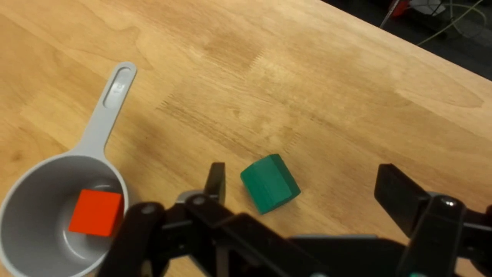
Sweeping a sheet leftward across the whole view, which ends up covered first: the green block at (x=267, y=178) or the small red cube-shaped block at (x=98, y=212)?
=> The green block
Which side of the cup do I nudge, right or left, so it ends up farther from the middle of the image?
=> Right
Would light from a torch held at the small red cube-shaped block at (x=98, y=212) have to travel right or left across the picture to reach the green block at (x=267, y=178)?
=> Right
Between saying the cup is on the photo's right and saying it is on the photo's left, which is the mistake, the second or the first?
=> The first
In top-left-origin pixel coordinates, is the y of the cup minus the y of the green block at (x=267, y=178) positive or negative?
=> Positive
